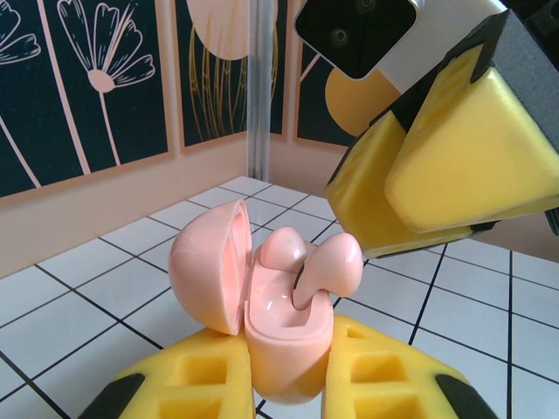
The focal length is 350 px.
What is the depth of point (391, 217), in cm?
11.2
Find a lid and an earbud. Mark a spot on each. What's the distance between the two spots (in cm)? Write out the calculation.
Lid: pixel (212, 248), depth ~ 7.2 cm
Earbud: pixel (333, 268), depth ~ 7.9 cm
Gap across the image ~ 2.7 cm
Depth gap = 7.9 - 7.2 = 0.7 cm
Distance = sqrt(gap across the image**2 + depth gap**2) = sqrt(2.7**2 + 0.7**2) = 2.8 cm
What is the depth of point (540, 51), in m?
0.097
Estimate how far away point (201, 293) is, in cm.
7.0
